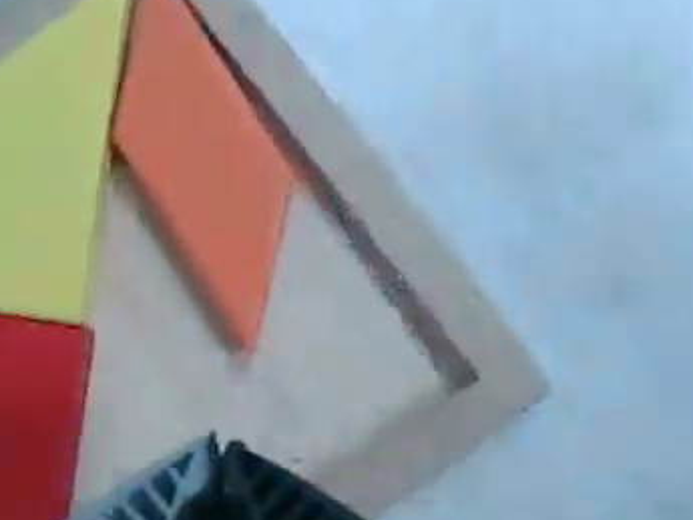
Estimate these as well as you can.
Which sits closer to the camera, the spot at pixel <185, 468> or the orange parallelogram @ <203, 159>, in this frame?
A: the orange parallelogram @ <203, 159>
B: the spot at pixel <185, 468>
B
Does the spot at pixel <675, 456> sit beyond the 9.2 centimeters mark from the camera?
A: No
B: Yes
B
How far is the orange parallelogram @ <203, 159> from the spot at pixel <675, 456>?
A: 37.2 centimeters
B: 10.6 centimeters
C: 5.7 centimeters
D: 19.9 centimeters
B
